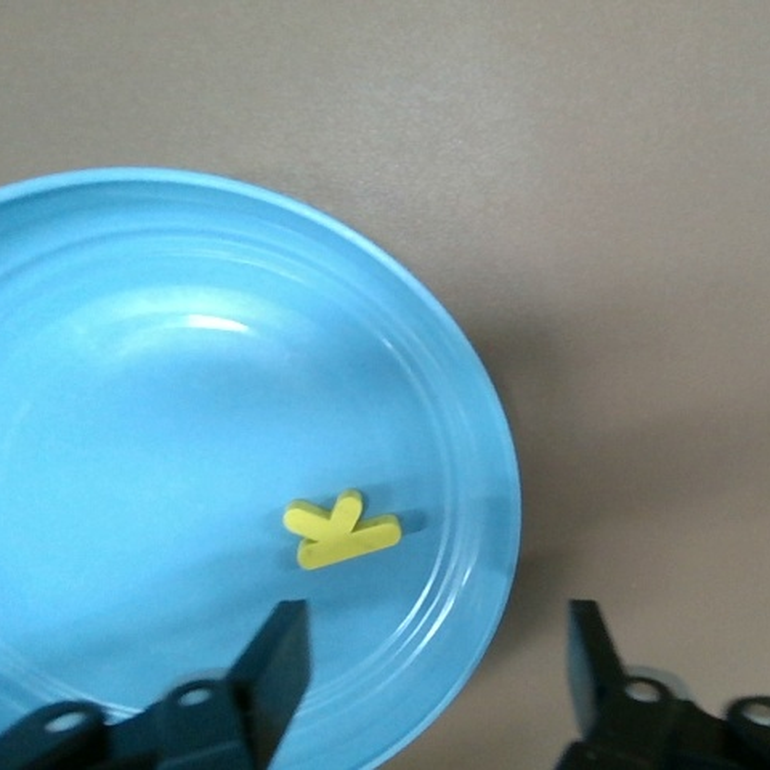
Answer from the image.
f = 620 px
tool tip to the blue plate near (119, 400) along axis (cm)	2
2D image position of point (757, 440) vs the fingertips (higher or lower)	higher
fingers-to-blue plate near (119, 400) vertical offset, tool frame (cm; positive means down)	-6
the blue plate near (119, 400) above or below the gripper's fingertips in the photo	above
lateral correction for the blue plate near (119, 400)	left
